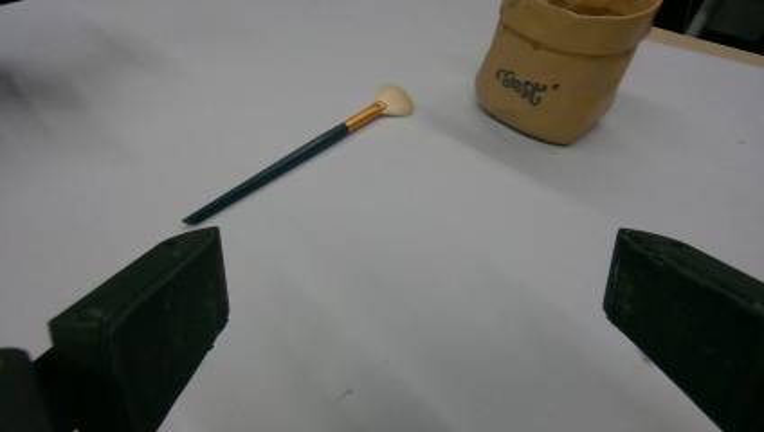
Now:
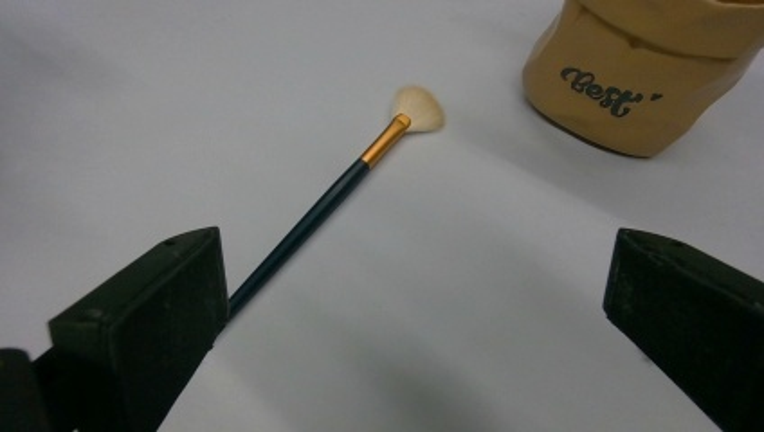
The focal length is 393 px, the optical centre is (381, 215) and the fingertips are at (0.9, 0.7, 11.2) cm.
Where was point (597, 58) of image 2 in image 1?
[515, 59]
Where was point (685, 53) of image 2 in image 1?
[567, 50]
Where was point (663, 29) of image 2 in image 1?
[551, 34]
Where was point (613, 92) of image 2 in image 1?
[527, 84]
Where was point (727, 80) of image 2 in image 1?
[606, 73]
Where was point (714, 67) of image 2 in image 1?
[589, 62]
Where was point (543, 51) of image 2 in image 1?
[485, 61]
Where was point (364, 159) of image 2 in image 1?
[346, 123]
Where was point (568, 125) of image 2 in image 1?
[505, 118]
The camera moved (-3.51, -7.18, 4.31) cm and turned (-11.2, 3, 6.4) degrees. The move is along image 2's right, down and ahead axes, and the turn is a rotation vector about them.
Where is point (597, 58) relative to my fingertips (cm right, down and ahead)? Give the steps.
Same point in image 1: (515, 59)
Lens distortion: small
Corrected for the turn = (515, 59) rotated by (11.2, -3, -6.4) degrees = (481, -50)
Shift in x = 481 - 597 = -116 px
Pixels from centre = 481 - 381 = 100 px
Depth = (focal length × move right - pixels from centre × move ahead) / shift = (393 × (-3.51) - 100 × 4.31) / (-116) = (-1379.43 - 431) / (-116) = -1810.43 / (-116) = 15.6 cm
Right of the camera = (x - centre x) × depth / focal length = (597 - 381) × 15.6 / 393 = 8.6 cm
Down from the camera = (y - centre y) × depth / focal length = (58 - 215) × 15.6 / 393 = -6.2 cm
Offset = (right, down, depth) - fingertips = (8.6, -6.2, 15.6) - (0.9, 0.7, 11.2) = (7.7, -6.9, 4.4) cm
Would the fingertips close on that exact spot? no
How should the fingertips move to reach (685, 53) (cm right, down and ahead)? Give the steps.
Same point in image 1: (567, 50)
Lens distortion: small
Corrected for the turn = (567, 50) rotated by (11.2, -3, -6.4) degrees = (536, -66)
Shift in x = 536 - 685 = -149 px
Pixels from centre = 536 - 381 = 155 px
Depth = (focal length × move right - pixels from centre × move ahead) / shift = (393 × (-3.51) - 155 × 4.31) / (-149) = (-1379.43 - 668.05) / (-149) = -2047.48 / (-149) = 13.7 cm
Right of the camera ≈ 10.7 cm
Down from the camera ≈ -5.8 cm
Offset = (right, down, depth) - fingertips = (10.7, -5.8, 13.7) - (0.9, 0.7, 11.2) = (9.8, -6.5, 2.5) cm
Would the fingertips close on that exact spot? no
